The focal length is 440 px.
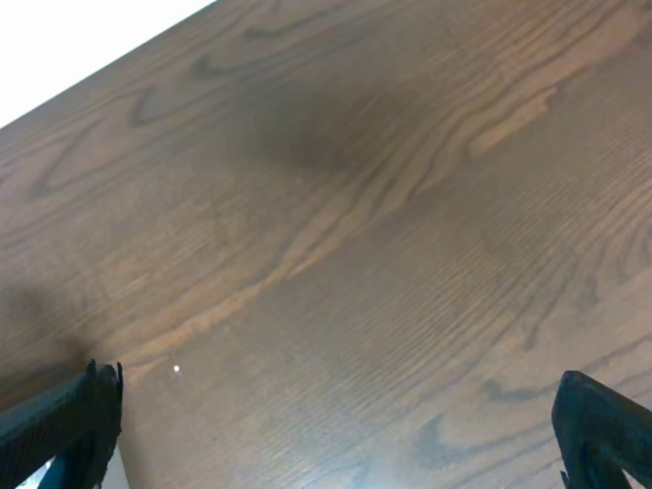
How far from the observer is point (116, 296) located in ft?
1.489

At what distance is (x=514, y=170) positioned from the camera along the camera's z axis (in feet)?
1.445

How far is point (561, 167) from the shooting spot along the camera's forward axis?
436 millimetres

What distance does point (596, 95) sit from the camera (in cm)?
45.2

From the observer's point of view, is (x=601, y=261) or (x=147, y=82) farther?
(x=147, y=82)

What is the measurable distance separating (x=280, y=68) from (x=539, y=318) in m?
0.383

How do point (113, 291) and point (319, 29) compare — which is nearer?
point (113, 291)

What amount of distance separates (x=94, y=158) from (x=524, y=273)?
476mm

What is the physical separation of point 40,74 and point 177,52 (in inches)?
6.02

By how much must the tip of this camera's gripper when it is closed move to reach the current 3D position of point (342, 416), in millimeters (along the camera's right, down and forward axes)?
(14, 121, 304)

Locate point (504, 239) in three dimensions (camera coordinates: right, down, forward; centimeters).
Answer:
(17.4, -0.5, 42.3)

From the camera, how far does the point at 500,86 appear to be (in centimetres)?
46.8

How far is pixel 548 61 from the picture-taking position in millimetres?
469

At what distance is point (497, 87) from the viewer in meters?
0.468

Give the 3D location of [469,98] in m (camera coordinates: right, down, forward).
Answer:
(0.154, -0.157, 0.468)

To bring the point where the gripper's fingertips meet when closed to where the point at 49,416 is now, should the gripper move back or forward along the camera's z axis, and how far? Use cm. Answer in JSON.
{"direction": "back", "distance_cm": 1.9}

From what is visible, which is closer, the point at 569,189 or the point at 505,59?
the point at 569,189

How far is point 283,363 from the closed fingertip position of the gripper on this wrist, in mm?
334

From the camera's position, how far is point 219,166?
18.91 inches

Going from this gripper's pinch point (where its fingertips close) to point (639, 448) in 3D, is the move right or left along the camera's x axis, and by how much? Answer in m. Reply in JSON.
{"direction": "right", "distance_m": 0.048}

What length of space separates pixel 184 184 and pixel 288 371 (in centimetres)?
22.9

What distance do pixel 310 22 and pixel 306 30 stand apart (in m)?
0.012

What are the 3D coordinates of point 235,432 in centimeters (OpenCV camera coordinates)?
(-8.3, 17.3, 40.6)

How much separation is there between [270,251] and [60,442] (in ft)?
1.220

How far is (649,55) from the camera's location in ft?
1.502

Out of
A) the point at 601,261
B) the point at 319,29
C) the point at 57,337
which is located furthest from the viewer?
the point at 319,29

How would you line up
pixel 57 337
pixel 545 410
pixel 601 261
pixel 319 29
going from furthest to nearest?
pixel 319 29
pixel 57 337
pixel 601 261
pixel 545 410
